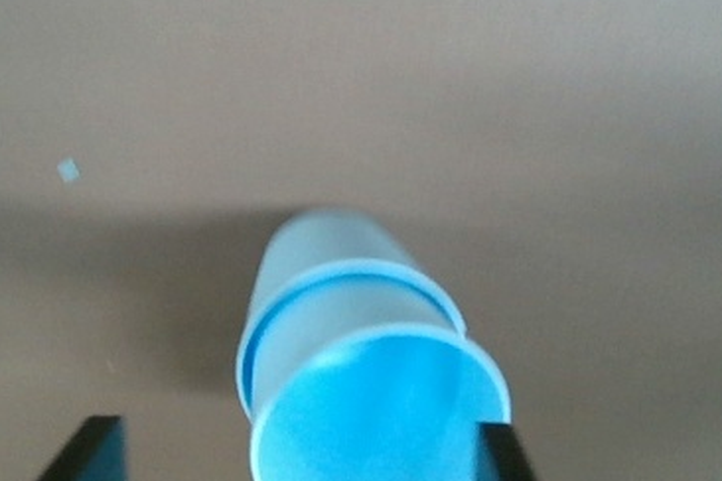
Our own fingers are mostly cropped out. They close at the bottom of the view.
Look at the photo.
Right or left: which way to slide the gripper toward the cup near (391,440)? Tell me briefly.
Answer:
Right, no doubt.
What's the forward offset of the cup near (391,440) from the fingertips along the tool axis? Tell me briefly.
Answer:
Approx. 0.087 m.
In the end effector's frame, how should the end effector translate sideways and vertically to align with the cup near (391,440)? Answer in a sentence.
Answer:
The gripper should go 0.025 m to the right and 0.029 m down.
